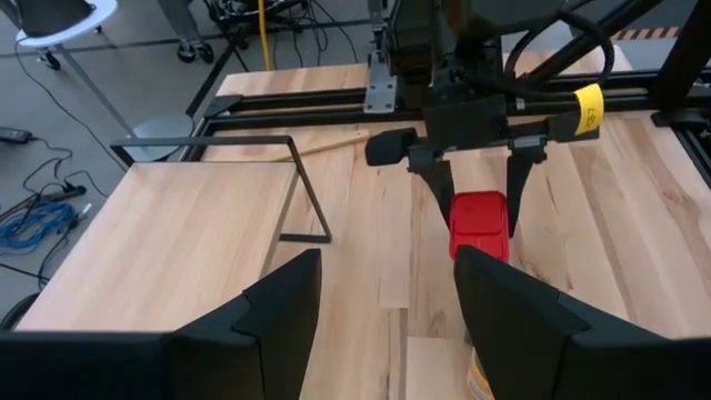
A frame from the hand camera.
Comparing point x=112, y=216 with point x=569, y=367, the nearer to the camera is point x=569, y=367.
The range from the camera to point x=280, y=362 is 7 cm.
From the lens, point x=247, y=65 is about 234 cm away.
